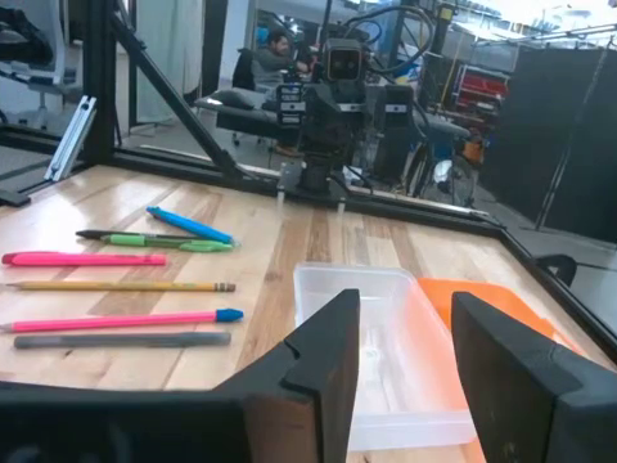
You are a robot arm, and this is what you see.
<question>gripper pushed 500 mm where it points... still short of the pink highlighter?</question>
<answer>No</answer>
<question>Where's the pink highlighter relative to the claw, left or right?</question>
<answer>The lateral correction needed for the pink highlighter is to the left.</answer>
